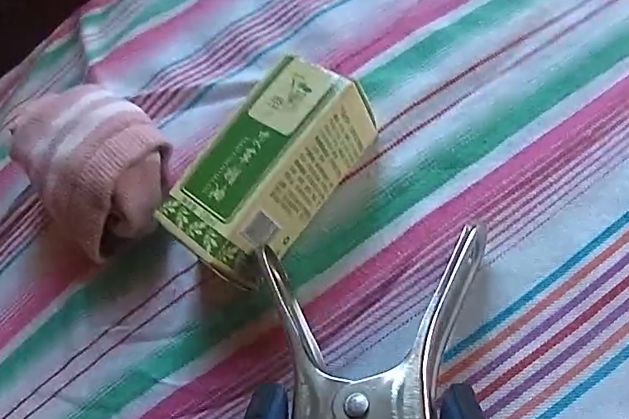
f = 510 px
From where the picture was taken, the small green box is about 0.154 meters away.
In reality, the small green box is 0.043 meters wide.
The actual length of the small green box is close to 0.074 meters.
